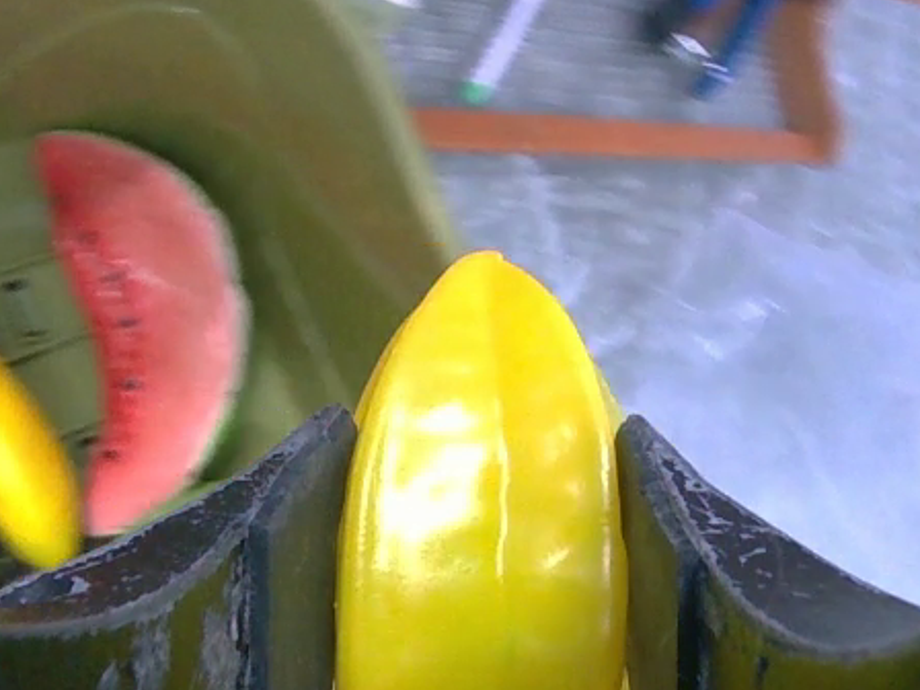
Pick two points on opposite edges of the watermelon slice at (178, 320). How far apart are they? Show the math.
True size ≈ 6.0 cm
Edge pixels: (89, 332), (246, 311)
Size in pixels = √((246 - 89)² + (332 - 311)²) = 158 px
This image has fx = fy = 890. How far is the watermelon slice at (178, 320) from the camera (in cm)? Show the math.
Distance from the camera = focal length · true size / size in pixels = 890 · 6.0 / 158 = 33.8 cm
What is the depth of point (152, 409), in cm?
31.8
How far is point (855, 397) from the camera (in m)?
0.613
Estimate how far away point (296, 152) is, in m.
0.296
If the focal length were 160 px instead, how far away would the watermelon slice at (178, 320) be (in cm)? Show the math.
Distance from the camera = focal length · true size / size in pixels = 160 · 6.0 / 158 = 6.1 cm
